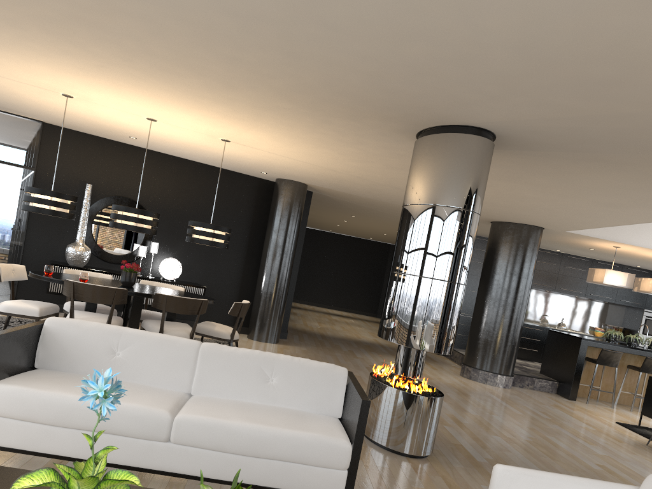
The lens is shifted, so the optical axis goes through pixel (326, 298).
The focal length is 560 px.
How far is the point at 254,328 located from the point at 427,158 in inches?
213

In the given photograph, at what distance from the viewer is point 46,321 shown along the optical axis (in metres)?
3.47

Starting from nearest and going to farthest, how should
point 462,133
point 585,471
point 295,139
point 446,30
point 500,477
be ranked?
point 500,477 → point 446,30 → point 462,133 → point 585,471 → point 295,139

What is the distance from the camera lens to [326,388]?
3.59 meters

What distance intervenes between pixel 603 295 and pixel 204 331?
9.59 metres

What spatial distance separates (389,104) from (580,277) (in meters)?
9.76

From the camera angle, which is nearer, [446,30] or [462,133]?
[446,30]

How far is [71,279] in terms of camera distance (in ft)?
20.2

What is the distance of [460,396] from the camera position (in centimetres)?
783

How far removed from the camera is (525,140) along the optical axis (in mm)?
4594

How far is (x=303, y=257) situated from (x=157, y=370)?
16851mm

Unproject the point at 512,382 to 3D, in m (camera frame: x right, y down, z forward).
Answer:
(3.14, 1.41, 9.46)

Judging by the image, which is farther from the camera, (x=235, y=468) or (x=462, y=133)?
(x=462, y=133)

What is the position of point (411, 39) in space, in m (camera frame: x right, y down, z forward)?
(0.47, -1.43, 3.11)

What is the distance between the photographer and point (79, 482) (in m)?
1.63

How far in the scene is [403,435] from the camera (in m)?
4.62

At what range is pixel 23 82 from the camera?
19.4ft

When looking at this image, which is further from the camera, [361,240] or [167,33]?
[361,240]

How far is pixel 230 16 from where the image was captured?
128 inches

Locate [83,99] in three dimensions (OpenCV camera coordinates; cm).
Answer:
(-265, -218, 615)

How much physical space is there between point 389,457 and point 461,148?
2.55 metres

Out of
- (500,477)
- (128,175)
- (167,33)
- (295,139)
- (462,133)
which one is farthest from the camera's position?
(128,175)

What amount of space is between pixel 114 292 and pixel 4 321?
2.14m
